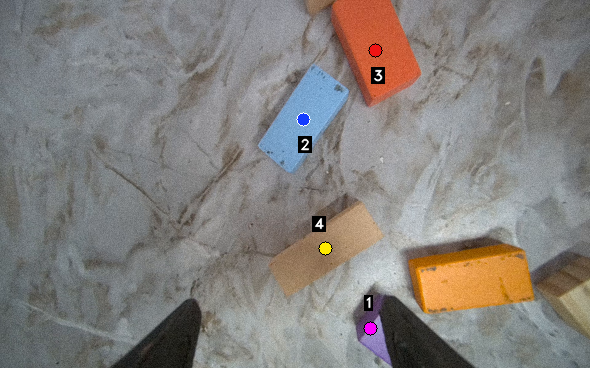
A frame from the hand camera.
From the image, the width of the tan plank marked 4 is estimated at 1.1 inches.
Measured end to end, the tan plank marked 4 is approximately 3.0 inches.
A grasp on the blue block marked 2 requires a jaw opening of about 1.2 inches.
